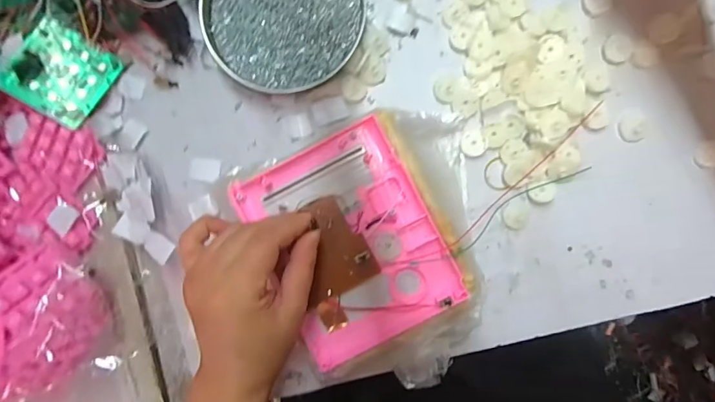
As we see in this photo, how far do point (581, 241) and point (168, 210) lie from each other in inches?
14.38

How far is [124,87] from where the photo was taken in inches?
14.73

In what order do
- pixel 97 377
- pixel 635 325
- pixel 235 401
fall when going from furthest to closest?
pixel 635 325 → pixel 97 377 → pixel 235 401

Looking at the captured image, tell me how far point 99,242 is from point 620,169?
45.3 cm

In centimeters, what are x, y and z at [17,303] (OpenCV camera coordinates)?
(-25.2, 7.6, 31.1)

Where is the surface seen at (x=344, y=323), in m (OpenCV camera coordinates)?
(-0.010, 0.100, 0.343)

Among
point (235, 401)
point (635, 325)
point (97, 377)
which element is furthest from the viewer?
point (635, 325)

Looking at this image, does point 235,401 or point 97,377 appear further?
point 97,377

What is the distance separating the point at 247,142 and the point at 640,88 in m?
0.341

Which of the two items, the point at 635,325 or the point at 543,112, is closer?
the point at 543,112

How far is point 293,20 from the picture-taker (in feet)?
1.187

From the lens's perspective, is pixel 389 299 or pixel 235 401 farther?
pixel 389 299

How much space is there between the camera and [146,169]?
0.357 metres

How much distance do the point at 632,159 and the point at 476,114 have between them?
0.459 feet

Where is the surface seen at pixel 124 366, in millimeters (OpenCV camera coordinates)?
(-202, 144, 363)

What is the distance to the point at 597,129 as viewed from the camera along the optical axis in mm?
361

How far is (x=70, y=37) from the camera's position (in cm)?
35.3

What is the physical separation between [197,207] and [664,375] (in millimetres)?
674

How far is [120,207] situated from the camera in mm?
361

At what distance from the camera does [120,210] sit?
36.1 centimetres

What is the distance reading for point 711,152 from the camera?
355mm

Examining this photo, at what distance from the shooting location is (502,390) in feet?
1.231

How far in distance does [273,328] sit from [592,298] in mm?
274
